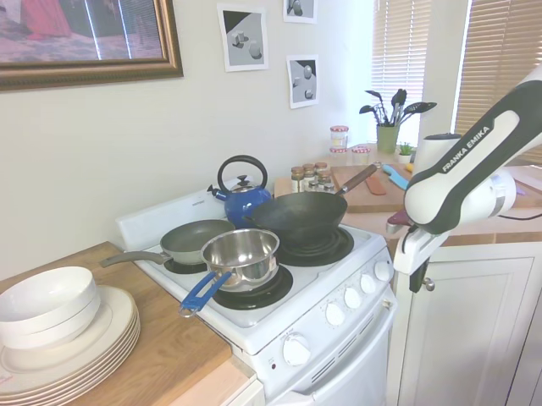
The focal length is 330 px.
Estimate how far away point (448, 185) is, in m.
0.473
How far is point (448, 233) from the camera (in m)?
0.739
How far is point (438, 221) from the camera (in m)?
0.496
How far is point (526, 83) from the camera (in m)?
0.388
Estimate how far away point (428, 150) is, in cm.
59.1
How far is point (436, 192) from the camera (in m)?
0.488
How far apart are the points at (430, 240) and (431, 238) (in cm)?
0.5
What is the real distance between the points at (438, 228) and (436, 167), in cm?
9.4
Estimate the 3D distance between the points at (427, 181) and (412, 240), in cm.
15.6
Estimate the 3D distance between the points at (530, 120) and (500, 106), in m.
0.039
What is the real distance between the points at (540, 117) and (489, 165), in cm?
7.4
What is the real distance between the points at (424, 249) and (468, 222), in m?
0.154
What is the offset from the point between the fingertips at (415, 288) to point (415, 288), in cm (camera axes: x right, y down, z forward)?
-0.5, -0.3, -1.0
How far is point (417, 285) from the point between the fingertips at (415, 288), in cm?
2.4
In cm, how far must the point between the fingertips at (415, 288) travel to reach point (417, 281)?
3.4
